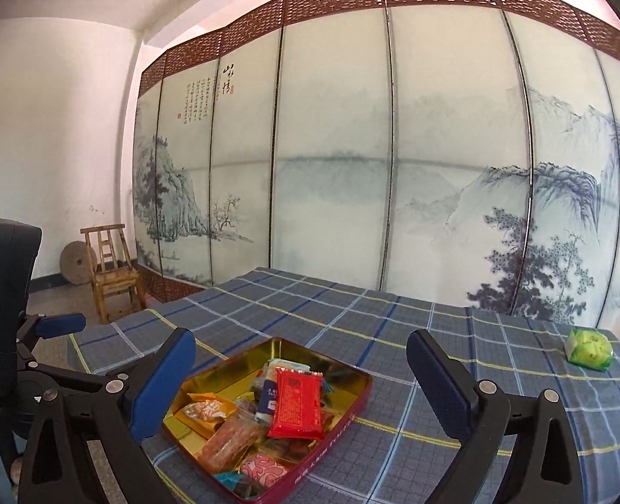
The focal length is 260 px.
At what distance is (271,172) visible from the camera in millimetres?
1084

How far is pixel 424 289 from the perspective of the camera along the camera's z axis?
0.852 meters

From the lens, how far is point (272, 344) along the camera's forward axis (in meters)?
0.401

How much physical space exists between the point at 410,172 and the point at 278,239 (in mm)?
600

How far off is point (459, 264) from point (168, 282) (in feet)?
5.748

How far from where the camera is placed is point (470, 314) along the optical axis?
607mm

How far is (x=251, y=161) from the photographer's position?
1143 millimetres

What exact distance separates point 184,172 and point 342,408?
1.521 meters

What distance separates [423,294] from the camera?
85.5cm

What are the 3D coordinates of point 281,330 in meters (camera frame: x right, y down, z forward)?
(-0.057, 0.162, 0.523)

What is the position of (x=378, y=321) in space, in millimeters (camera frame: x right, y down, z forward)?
(160, 159, 584)

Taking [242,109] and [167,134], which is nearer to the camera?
[242,109]

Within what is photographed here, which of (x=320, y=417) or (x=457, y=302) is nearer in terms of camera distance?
(x=320, y=417)

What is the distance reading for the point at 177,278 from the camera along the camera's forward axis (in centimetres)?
161.6

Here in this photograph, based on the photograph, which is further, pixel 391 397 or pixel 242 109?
pixel 242 109

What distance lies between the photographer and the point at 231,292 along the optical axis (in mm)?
703

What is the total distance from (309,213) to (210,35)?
4.579 feet

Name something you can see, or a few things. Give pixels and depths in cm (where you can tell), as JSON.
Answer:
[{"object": "red packet", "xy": [297, 403], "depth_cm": 26.2}, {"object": "table", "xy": [427, 320], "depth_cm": 59.3}, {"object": "wooden chair", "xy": [112, 273], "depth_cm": 160.9}, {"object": "green packet", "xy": [590, 348]}]
